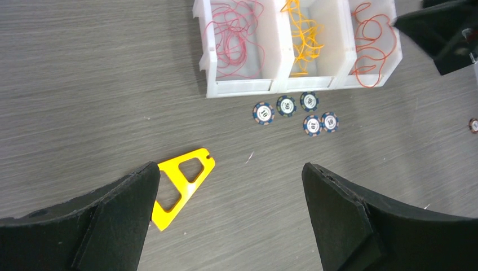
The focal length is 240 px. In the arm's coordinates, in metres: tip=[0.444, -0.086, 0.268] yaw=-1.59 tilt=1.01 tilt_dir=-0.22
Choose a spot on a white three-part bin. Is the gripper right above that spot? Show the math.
White three-part bin: at (329, 76)
Spot straight below the gripper: (187, 162)
Error right in the picture: about 0.238 m
Error up in the picture: about 0.152 m
Picture right, in the arm's axes = (cos(yaw), sin(yaw)) = (cos(-1.59), sin(-1.59)) = (-0.019, -1.000)
Picture up, in the arm's axes = (-sin(yaw), cos(yaw)) = (1.000, -0.019)
Move = error right * picture right + error up * picture up = 0.238 * (-0.019, -1.000) + 0.152 * (1.000, -0.019) = (0.147, -0.241) m
New position = tip + move = (0.444, -0.086) + (0.147, -0.241) = (0.591, -0.327) m
Length of the move = sqrt(0.147^2 + (-0.241)^2) = 0.282 m
Lined up (within 0.02 m)? 0.282 >= 0.02, so no
